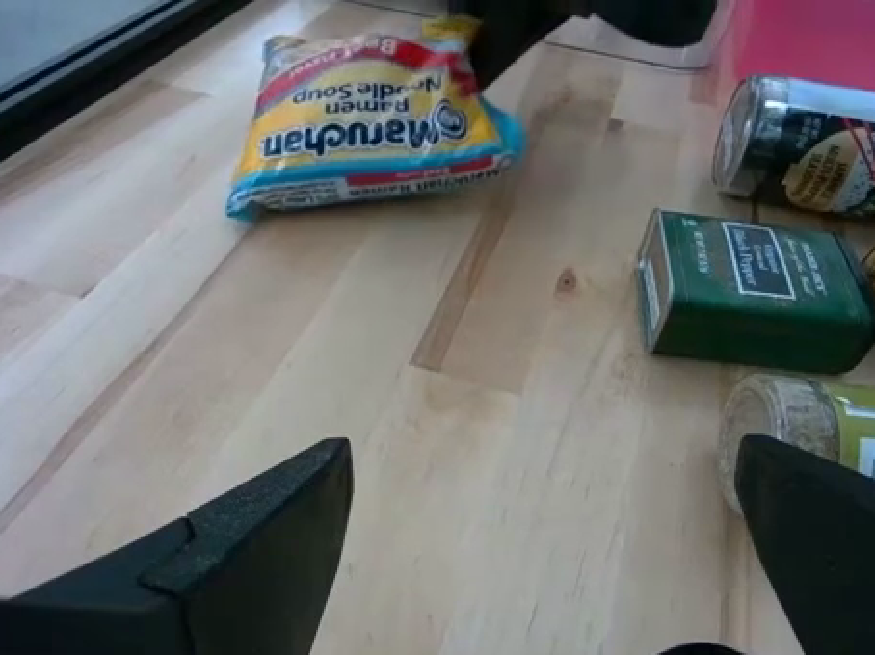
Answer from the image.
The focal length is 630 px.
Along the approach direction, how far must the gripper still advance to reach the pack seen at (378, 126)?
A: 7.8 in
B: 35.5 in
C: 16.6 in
A
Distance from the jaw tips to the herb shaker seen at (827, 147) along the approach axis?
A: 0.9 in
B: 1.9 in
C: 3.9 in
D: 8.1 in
D
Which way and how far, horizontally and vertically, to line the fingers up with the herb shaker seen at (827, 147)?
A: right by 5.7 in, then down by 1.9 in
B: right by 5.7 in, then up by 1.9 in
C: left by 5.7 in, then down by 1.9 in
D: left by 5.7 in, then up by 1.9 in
B
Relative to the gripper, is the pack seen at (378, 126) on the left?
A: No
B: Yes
B
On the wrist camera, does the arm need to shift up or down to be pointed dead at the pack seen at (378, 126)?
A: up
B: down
A
